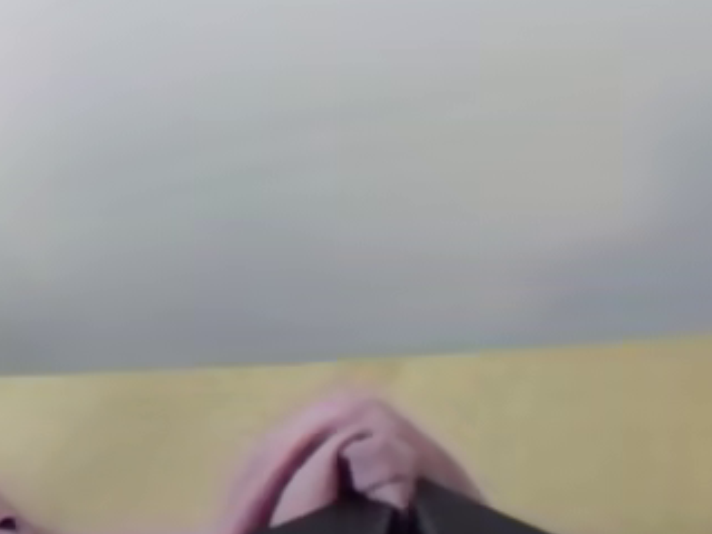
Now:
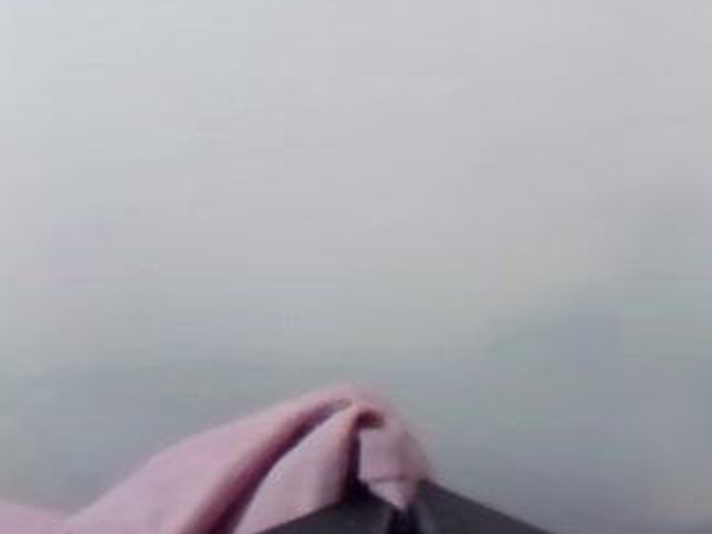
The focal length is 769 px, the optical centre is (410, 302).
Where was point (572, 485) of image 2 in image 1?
[708, 237]
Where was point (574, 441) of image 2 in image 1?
[711, 174]
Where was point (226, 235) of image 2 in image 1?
out of view
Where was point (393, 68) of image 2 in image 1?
out of view
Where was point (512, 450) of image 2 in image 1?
[637, 189]
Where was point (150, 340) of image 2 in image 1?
[200, 86]
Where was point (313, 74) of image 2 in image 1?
out of view
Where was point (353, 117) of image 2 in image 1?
out of view
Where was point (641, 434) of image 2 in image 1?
out of view
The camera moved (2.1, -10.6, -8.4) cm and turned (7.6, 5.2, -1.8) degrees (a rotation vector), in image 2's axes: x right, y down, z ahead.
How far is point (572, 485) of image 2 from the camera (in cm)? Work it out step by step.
Match in image 1: (708, 237)
Lens distortion: too large to triangulate
Estimated depth: about 52.3 cm
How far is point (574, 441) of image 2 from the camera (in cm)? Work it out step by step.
Match in image 1: (711, 174)
Lens distortion: too large to triangulate
Estimated depth: about 50.3 cm
